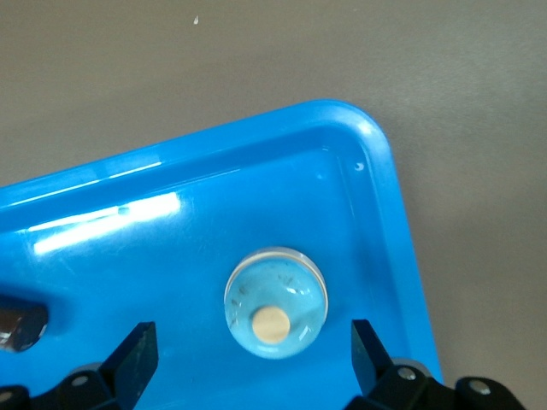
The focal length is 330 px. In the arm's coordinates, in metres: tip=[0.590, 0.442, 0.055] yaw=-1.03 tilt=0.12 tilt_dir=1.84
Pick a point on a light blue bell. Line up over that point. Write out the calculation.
Light blue bell: at (274, 302)
Where the gripper would land: (257, 316)
Offset right in the picture ≈ 0.009 m
Offset up in the picture ≈ 0.006 m
Picture right, in the arm's axes = (cos(yaw), sin(yaw)) = (cos(-1.03), sin(-1.03)) = (0.515, -0.857)
Picture up, in the arm's axes = (-sin(yaw), cos(yaw)) = (0.857, 0.515)
Move = offset right * picture right + offset up * picture up = 0.009 * (0.515, -0.857) + 0.006 * (0.857, 0.515) = (0.010, -0.005) m
Target = tip + move = (0.590, 0.442) + (0.010, -0.005) = (0.600, 0.437) m
Length of the move = sqrt(0.010^2 + (-0.005)^2) = 0.011 m
Already lined up (within 0.02 m)? 0.011 < 0.02, so yes
